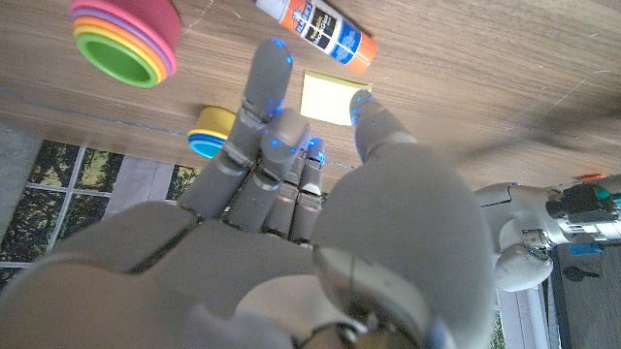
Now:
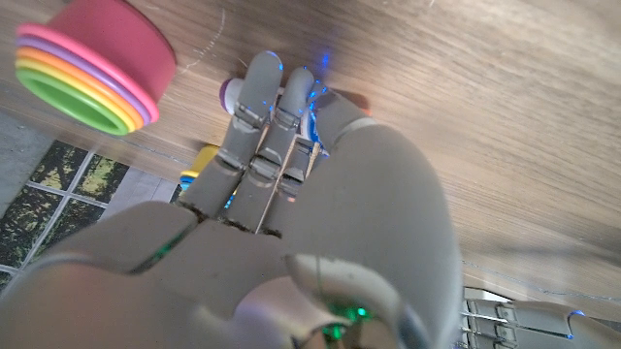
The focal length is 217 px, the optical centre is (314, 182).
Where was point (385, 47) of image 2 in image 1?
out of view
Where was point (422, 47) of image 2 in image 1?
out of view
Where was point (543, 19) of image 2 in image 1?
out of view
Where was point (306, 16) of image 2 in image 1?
out of view
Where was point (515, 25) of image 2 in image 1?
out of view
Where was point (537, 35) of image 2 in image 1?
out of view
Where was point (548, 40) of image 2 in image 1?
out of view
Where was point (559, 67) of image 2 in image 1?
out of view
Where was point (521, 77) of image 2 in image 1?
out of view
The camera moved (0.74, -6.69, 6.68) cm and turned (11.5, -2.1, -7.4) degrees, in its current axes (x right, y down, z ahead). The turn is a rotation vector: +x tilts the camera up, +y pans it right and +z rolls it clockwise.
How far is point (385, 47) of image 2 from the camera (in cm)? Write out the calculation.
In image 1: out of view, so can't triangulate
Depth by eye ≈ 10.8 cm
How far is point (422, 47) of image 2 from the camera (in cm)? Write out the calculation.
In image 1: out of view, so can't triangulate
Depth by eye ≈ 10.3 cm
